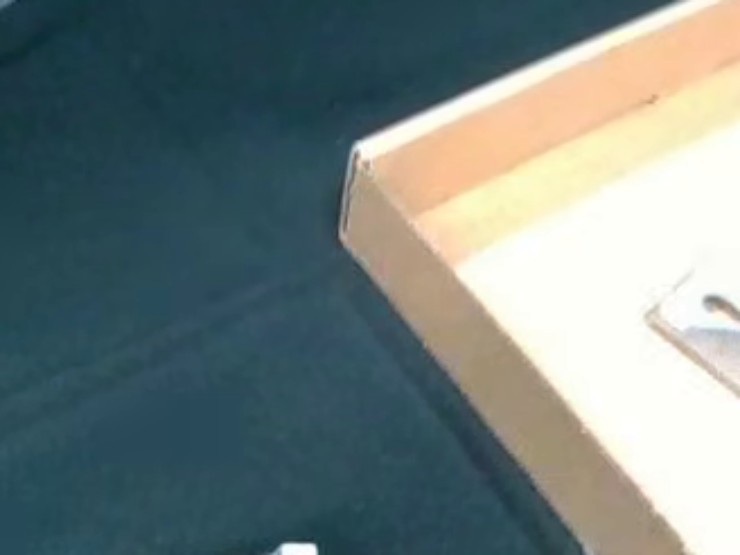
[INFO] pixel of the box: 605,488
